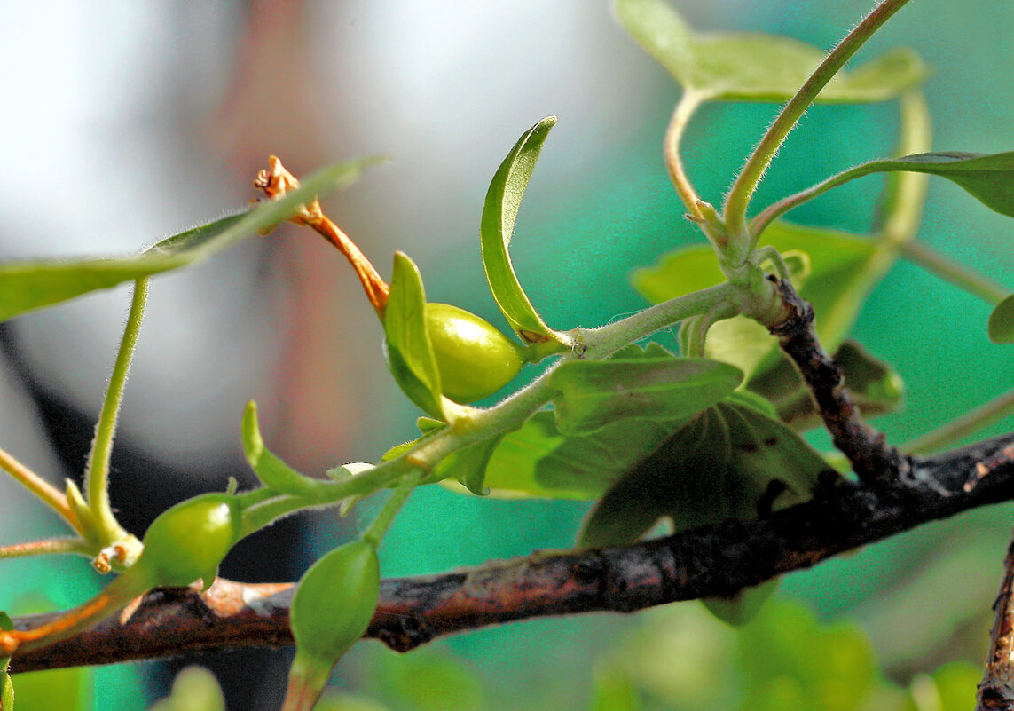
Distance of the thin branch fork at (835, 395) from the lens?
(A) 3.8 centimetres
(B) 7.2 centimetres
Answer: (B) 7.2 centimetres
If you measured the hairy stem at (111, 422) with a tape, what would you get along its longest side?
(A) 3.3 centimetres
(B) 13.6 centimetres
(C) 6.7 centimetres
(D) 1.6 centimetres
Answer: (D) 1.6 centimetres
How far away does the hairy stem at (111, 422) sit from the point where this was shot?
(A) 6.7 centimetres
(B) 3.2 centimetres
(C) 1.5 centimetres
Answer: (A) 6.7 centimetres
